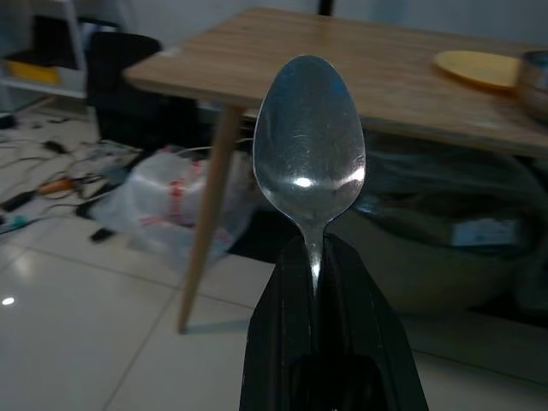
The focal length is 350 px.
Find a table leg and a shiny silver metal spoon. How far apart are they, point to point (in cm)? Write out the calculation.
Table leg: at (227, 130), depth ≈ 61.0 cm
Shiny silver metal spoon: at (309, 145), depth ≈ 12.0 cm
Difference in the image plane ≈ 14.1 cm
Depth difference = 61.0 - 12.0 = 49.0 cm
Distance = sqrt(difference in the image plane^2 + depth difference^2) = sqrt(14.1^2 + 49.0^2) = 51.0 cm
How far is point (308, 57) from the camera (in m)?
0.134
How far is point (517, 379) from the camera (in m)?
0.843
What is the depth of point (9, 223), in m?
1.100
